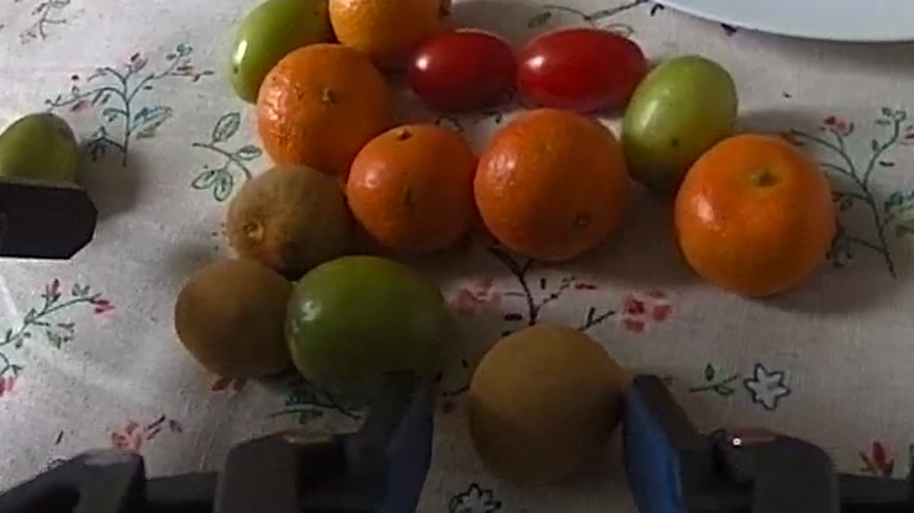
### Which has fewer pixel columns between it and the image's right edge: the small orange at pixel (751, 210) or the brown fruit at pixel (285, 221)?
the small orange

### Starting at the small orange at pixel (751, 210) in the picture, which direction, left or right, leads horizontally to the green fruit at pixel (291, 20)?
left

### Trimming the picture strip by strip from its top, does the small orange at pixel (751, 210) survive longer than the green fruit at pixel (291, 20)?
yes

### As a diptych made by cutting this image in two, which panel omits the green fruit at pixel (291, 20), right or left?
right

